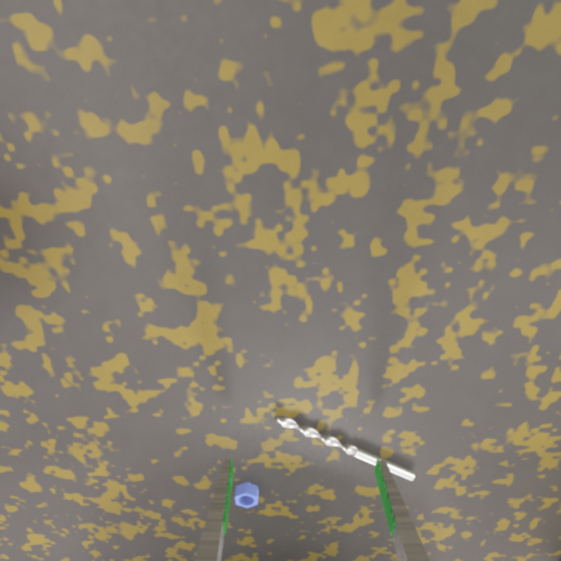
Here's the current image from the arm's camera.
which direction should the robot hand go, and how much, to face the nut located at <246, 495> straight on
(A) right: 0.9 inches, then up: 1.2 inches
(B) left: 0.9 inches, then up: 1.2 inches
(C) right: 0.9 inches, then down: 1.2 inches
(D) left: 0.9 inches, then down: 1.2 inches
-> D
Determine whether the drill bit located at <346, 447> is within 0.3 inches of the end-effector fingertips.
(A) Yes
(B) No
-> B
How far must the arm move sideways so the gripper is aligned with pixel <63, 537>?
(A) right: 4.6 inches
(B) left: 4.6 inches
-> B
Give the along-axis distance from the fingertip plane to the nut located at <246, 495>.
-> 0.4 inches.
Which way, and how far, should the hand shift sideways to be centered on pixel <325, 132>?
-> Right: 0.1 inches.
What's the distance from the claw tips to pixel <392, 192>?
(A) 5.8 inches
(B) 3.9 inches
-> B
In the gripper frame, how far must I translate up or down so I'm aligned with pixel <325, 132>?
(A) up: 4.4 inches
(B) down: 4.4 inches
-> A
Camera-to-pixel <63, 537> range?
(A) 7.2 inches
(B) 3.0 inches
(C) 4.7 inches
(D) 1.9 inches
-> A
